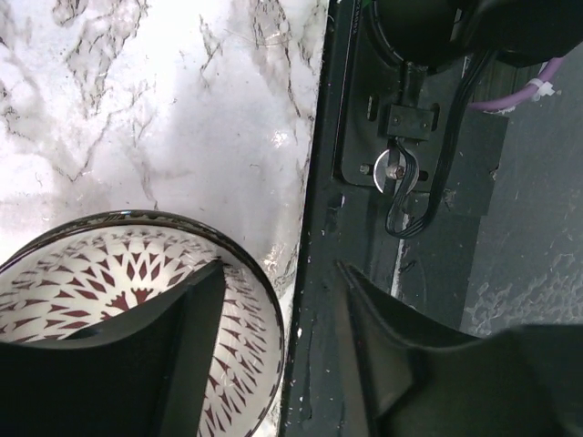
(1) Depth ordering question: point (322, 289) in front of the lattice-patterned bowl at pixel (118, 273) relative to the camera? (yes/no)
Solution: no
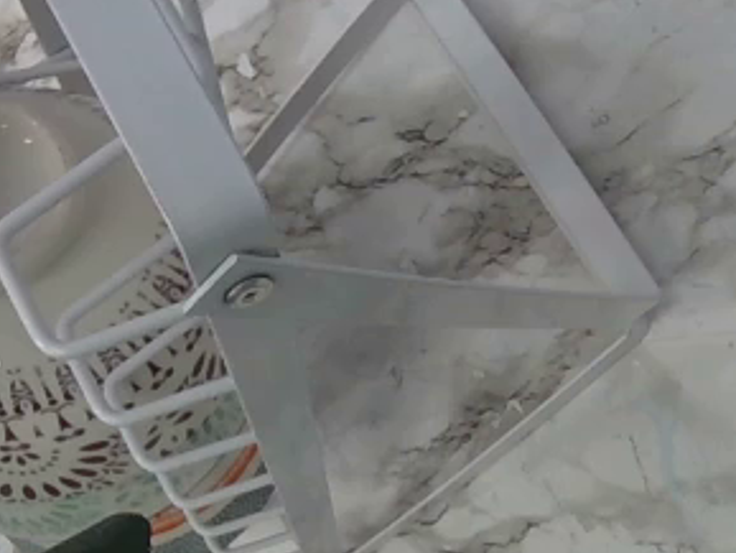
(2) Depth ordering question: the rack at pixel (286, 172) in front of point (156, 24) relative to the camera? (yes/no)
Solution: no
